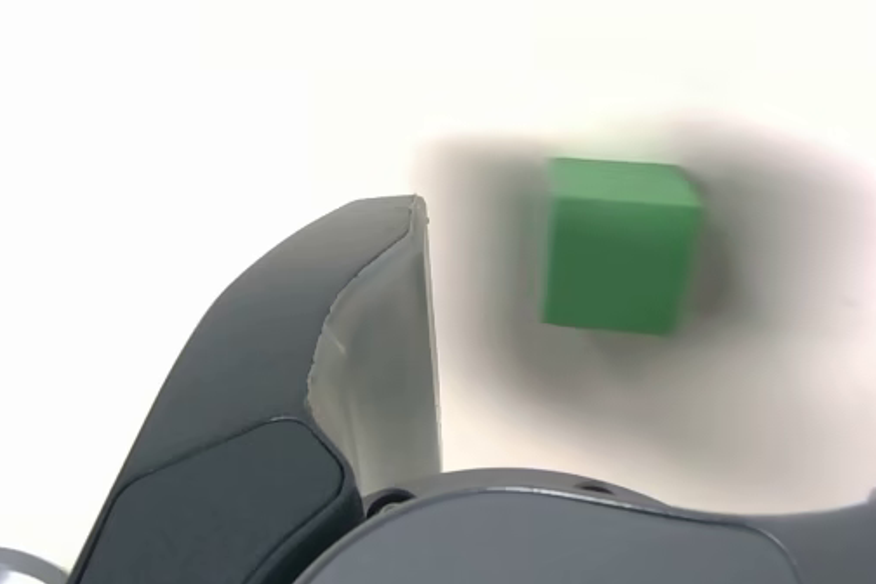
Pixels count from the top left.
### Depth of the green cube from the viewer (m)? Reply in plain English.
It's roughly 0.181 m from the lens.

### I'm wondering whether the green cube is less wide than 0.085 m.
Yes.

